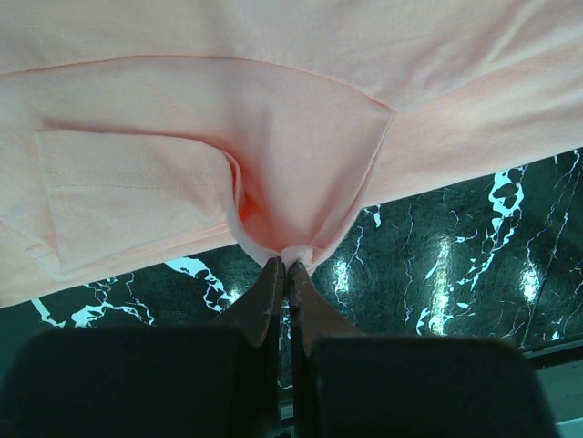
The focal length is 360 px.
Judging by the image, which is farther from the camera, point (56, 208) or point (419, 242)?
point (419, 242)

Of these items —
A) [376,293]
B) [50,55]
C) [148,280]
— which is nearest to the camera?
[50,55]

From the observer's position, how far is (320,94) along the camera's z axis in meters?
0.175

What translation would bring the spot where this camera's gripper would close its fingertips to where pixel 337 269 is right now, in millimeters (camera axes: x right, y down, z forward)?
(33, 14, 103)

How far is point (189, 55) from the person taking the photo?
157mm

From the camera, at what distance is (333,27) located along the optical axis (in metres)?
0.157

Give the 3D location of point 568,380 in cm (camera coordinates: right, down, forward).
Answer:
(29.7, 16.9, 37.8)

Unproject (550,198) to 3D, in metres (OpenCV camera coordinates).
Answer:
(0.180, -0.017, 0.245)

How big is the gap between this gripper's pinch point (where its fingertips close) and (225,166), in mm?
67

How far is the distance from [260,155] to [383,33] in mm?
80

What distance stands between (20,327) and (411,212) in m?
0.275

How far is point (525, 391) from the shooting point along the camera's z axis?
0.030 meters

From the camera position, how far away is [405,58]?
17.2 centimetres

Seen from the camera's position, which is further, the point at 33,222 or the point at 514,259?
the point at 514,259

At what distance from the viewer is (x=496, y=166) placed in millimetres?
216

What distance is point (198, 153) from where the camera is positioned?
0.596 feet

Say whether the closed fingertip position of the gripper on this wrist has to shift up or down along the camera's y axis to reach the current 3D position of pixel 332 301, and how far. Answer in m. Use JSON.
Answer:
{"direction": "down", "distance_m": 0.040}

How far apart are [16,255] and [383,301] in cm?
24.3

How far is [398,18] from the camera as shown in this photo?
0.520 feet

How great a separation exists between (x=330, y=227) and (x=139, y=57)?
11.8 centimetres

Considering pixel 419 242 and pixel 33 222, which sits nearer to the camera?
pixel 33 222

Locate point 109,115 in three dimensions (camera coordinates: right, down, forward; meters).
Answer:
(-0.085, -0.049, 0.163)

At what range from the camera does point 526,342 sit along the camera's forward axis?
33.4 centimetres

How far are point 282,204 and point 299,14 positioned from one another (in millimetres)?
87

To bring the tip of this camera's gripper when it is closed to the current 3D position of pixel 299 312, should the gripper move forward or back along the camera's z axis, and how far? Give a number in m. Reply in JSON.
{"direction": "back", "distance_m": 0.061}

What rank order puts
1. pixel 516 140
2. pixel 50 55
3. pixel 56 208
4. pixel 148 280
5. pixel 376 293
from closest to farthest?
1. pixel 50 55
2. pixel 56 208
3. pixel 516 140
4. pixel 148 280
5. pixel 376 293

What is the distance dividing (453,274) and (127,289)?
0.774ft
